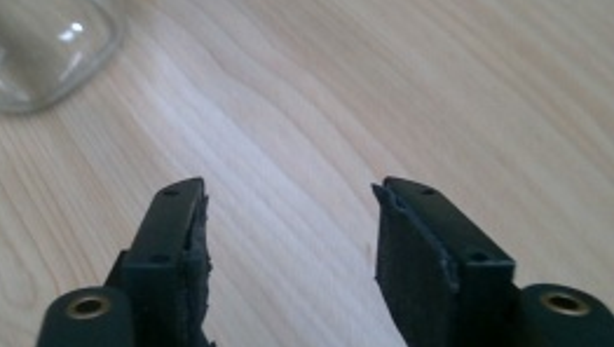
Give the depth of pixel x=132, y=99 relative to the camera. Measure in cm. 20.0 cm
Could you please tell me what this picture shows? It shows the two dark jaws of an open gripper above a light wood-grain surface, with part of a clear, transparent object at the top left.
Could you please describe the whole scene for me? A pale surface with diagonal wood grain fills most of the view. Two dark gripper jaws, each with a brass-coloured ring near the bottom, come in from the lower edge with nothing between them. In the upper left corner, part of a clear object with a rounded edge and bright reflections can be seen.
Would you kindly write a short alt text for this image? Open black gripper jaws over a pale wood-grain surface, with a clear object in the corner.
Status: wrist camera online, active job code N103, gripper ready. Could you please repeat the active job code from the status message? The job code is N103.
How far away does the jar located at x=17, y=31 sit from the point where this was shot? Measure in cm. 20.0 cm
